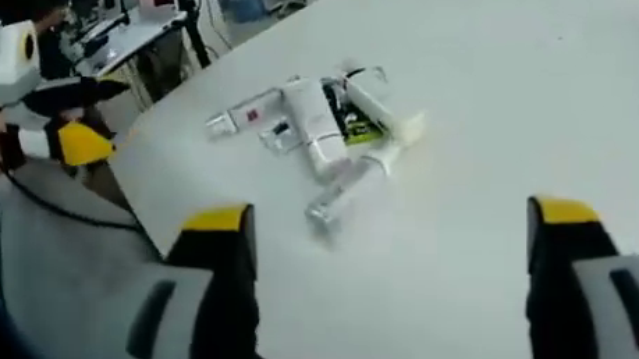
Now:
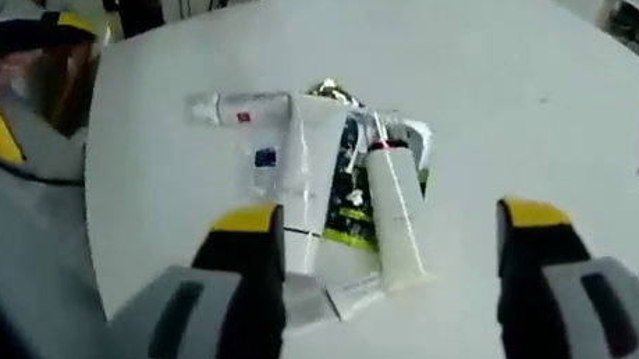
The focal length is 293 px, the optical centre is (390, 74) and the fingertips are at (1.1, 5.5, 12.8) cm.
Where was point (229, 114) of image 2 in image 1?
[241, 116]
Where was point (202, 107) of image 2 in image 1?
[219, 121]
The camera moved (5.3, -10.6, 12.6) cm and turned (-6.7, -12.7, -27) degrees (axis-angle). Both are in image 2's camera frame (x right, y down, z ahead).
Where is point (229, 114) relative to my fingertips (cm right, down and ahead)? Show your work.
In image 1: (241, 116)
Lens distortion: large, but it mostly cancels out here
Corrected for the turn = (241, 116) rotated by (6.7, 12.7, 27) degrees = (318, 29)
Parallax in x = 318 − 229 = 89 px
Pixels from centre = 318 − 390 = -72 px
Depth = (focal length × move right − pixels from centre × move ahead) / parallax = (293 × 5.3 − (-72) × 12.6) / 89 = (1552.9 − (-907.2)) / 89 = 2460.1 / 89 = 27.6 cm
Right of the camera ≈ -17.2 cm
Down from the camera ≈ 4.3 cm
Offset = (right, down, depth) − fingertips = (-17.2, 4.3, 27.6) − (1.1, 5.5, 12.8) = (-18.3, -1.2, 14.8) cm
Would the fingertips close on that exact spot? no
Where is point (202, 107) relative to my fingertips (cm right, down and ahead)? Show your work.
In image 1: (219, 121)
Lens distortion: large, but it mostly cancels out here
Corrected for the turn = (219, 121) rotated by (6.7, 12.7, 27) degrees = (300, 24)
Parallax in x = 300 − 202 = 98 px
Pixels from centre = 300 − 390 = -90 px
Depth = (focal length × move right − pixels from centre × move ahead) / parallax = (293 × 5.3 − (-90) × 12.6) / 98 = (1552.9 − (-1134)) / 98 = 2686.9 / 98 = 27.4 cm
Right of the camera ≈ -20.8 cm
Down from the camera ≈ 3.7 cm
Offset = (right, down, depth) − fingertips = (-20.8, 3.7, 27.4) − (1.1, 5.5, 12.8) = (-21.9, -1.8, 14.6) cm
Would the fingertips close on that exact spot? no
